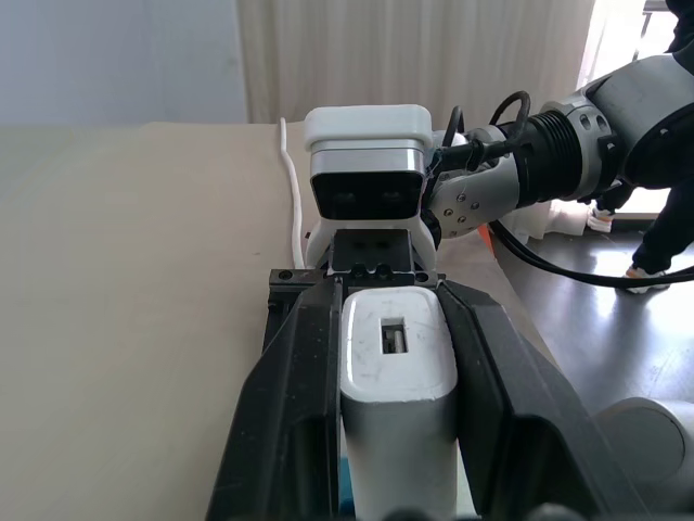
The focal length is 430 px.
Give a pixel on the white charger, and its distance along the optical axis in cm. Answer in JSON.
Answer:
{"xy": [395, 369], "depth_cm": 7.5}

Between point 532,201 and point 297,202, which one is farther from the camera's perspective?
point 297,202

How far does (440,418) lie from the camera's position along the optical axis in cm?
7.3

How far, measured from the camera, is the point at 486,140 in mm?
255

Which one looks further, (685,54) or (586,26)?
(586,26)

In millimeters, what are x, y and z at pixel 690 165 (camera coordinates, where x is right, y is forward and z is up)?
(199, 245, 57)

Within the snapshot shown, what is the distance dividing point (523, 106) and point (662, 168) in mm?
89

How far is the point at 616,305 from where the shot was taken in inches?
58.14

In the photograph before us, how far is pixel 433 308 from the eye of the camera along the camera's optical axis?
0.088 m

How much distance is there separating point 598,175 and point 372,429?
25.2 cm

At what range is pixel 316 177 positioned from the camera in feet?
0.483

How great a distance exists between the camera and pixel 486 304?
3.26 inches

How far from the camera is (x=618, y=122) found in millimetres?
255

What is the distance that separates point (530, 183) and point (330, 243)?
0.467 ft

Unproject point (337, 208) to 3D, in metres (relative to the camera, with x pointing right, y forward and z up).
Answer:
(-0.004, 0.171, 0.022)

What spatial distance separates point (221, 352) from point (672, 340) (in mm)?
1567

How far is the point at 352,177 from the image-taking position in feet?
0.484

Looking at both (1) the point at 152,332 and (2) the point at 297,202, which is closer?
(1) the point at 152,332
